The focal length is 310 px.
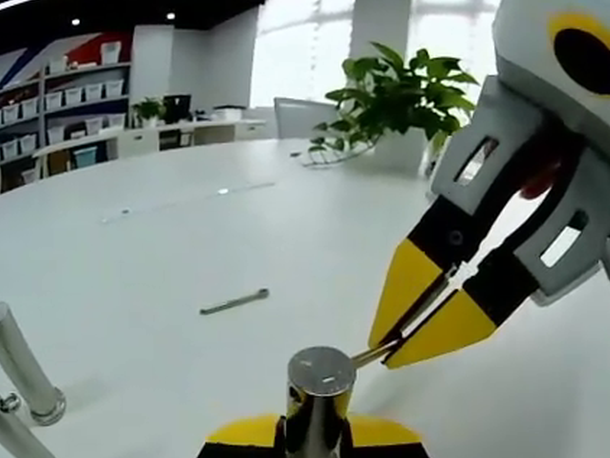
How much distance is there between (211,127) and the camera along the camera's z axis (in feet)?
10.97

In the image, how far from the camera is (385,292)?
0.12m

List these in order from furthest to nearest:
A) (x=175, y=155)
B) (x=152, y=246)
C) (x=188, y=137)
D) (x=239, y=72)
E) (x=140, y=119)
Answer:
(x=239, y=72)
(x=188, y=137)
(x=140, y=119)
(x=175, y=155)
(x=152, y=246)

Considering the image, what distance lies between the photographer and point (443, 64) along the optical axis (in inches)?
25.55

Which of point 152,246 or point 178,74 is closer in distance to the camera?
point 152,246

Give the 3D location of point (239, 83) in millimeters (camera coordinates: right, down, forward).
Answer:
(-988, -2289, 4287)

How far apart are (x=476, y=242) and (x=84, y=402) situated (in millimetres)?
202

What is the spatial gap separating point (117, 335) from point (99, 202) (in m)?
0.35

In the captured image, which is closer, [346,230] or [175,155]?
[346,230]

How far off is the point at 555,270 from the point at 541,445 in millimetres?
113

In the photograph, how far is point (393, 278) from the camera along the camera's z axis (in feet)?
0.38

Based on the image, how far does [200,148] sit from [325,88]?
2.63 m

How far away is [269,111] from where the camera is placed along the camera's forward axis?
12.687ft

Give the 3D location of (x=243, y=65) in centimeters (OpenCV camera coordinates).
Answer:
(-90.9, -252.7, 414.2)

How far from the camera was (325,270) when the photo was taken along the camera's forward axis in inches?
10.25

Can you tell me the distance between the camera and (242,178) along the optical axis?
0.56 meters

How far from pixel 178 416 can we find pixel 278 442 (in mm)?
73

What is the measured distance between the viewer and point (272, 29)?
360.1 centimetres

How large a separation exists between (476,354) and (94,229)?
415 millimetres

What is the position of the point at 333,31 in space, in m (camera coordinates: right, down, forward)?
(0.306, -2.262, 2.930)

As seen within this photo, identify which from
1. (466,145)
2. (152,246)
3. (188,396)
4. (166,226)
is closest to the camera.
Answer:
(466,145)

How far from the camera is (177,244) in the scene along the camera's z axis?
0.29 metres

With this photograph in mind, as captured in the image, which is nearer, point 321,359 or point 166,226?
point 321,359
